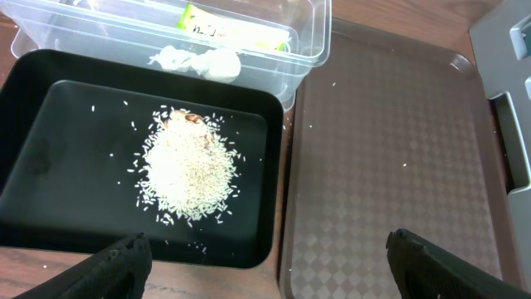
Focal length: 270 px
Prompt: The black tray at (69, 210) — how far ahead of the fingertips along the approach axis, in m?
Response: Around 0.137 metres

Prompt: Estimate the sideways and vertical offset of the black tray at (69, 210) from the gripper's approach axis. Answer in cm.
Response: 19.4 centimetres left, 9.6 centimetres down

